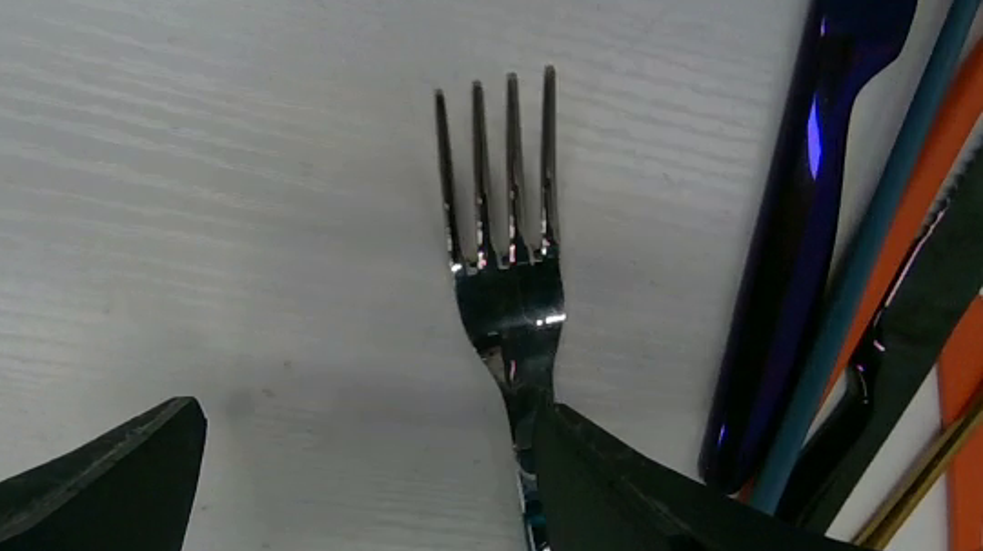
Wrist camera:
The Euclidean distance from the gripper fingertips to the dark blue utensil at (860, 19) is 5 in.
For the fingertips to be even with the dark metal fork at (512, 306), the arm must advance 1 in.
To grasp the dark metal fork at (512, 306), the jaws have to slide right.
